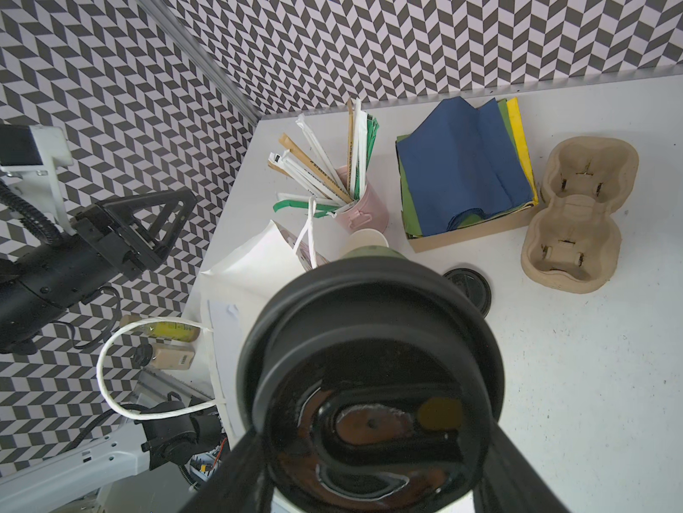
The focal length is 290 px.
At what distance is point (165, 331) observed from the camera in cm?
65.1

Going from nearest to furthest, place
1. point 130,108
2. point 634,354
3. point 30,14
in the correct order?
point 634,354, point 30,14, point 130,108

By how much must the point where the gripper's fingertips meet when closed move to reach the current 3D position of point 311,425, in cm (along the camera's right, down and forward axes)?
(-1.7, -0.8, -1.1)

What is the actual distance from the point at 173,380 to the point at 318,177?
539 millimetres

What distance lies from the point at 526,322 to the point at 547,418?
117mm

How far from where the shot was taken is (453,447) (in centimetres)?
8.2

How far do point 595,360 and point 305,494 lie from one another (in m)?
0.45

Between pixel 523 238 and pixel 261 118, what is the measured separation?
76.7 cm

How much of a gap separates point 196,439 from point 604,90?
916 mm

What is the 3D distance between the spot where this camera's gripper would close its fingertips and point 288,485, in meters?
0.03

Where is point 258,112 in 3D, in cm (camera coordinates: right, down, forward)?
(-23.6, -38.9, 85.3)

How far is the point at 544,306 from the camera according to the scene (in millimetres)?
406

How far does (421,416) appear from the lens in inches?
3.21

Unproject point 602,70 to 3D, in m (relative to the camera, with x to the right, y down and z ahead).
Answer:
(0.450, -0.298, 0.484)

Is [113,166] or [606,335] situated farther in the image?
[113,166]

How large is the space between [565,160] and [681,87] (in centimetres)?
22.0

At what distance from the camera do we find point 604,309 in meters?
0.38

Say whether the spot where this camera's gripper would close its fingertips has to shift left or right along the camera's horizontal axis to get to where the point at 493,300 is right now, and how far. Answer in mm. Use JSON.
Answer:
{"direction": "right", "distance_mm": 229}

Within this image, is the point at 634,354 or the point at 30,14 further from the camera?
the point at 30,14

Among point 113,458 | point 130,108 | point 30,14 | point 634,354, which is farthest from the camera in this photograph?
point 130,108

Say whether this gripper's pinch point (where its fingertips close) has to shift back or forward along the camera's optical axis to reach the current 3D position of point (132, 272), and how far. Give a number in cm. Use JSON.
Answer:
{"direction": "forward", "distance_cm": 19.8}

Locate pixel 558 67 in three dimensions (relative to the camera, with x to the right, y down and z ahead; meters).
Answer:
(0.388, -0.313, 0.503)

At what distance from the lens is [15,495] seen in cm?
38.0

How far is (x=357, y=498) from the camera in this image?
8.7cm

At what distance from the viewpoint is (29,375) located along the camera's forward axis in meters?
0.58

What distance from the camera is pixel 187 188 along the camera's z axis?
0.83m

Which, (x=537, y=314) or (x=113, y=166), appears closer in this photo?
(x=537, y=314)
